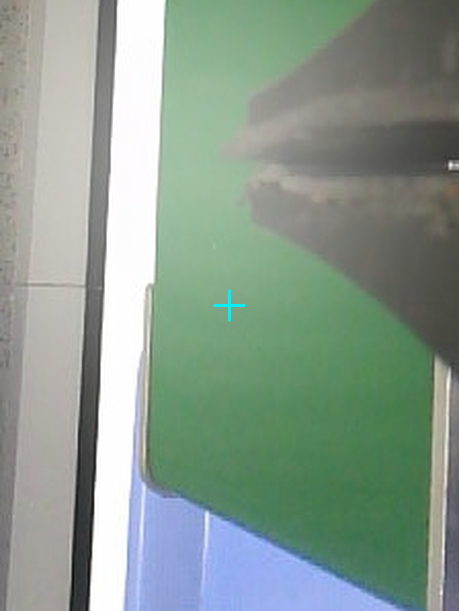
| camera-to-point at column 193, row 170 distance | 0.375 meters |
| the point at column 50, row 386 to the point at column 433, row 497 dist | 0.349 meters |
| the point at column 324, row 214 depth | 0.101 meters |
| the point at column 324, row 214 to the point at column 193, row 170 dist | 0.279 meters |
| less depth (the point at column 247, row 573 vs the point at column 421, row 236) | The point at column 421, row 236 |
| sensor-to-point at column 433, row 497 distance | 0.278 meters |
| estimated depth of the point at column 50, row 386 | 0.590 meters |
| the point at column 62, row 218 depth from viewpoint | 0.582 meters |
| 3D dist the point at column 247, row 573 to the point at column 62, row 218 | 0.227 meters |
